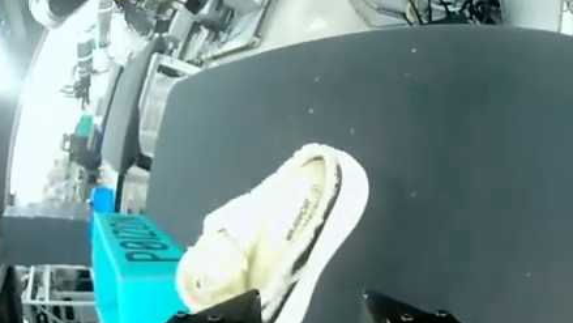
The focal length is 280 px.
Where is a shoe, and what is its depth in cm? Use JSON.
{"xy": [312, 187], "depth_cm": 26.9}
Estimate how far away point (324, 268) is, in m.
0.282
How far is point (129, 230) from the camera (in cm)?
49.4
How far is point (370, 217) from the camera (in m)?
0.255
